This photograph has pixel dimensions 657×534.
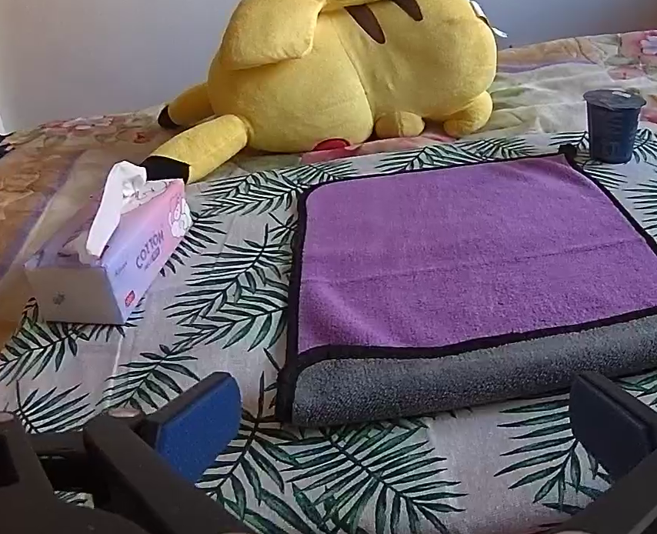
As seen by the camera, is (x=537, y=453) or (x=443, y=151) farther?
(x=443, y=151)

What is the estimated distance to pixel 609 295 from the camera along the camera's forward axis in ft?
1.162

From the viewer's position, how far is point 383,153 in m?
0.622

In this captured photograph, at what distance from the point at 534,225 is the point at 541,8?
1429 mm

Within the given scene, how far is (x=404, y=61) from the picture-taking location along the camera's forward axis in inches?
26.72

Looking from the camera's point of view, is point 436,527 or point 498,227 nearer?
point 436,527

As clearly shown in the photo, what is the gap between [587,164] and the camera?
542 mm

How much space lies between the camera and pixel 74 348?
402 mm

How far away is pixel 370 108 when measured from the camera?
69.9 cm

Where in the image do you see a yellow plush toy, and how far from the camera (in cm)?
(350, 68), 67.9 cm

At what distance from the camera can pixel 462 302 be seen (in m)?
0.376

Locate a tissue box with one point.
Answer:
[111,261]

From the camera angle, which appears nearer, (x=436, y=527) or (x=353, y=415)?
(x=436, y=527)

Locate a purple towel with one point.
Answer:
(481, 253)

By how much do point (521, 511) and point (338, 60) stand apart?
0.576 metres

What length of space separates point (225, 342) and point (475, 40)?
20.12 inches

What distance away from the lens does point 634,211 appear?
1.469 feet

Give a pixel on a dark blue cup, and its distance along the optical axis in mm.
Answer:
[613, 126], 514 mm

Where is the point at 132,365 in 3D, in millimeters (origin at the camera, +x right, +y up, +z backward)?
(-137, -68, -377)

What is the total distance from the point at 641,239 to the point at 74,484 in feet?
1.411

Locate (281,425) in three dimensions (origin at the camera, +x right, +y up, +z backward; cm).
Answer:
(-2.8, -8.9, -31.5)
